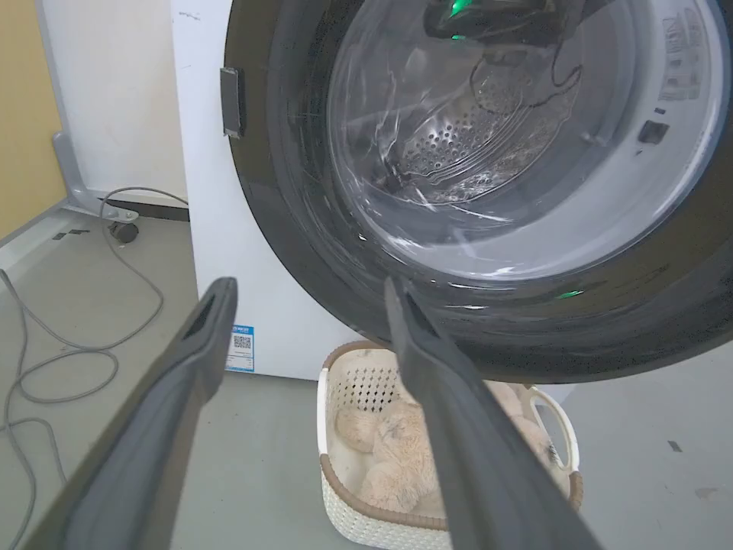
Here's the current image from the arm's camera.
Query: distance from camera to the spot at pixel (547,231)?
Result: 0.474 m
Query: What's the z-distance of the spot at pixel (159,326) from the camera?
Result: 0.712 m
Query: How far does the spot at pixel (387,464) lie from the point of view of this shot?
Result: 0.492 m
Query: From the camera, how far is the spot at pixel (263,63)?
Result: 0.324 m
Query: What's the depth of the spot at pixel (237,62) in this frame?
Result: 0.322 m
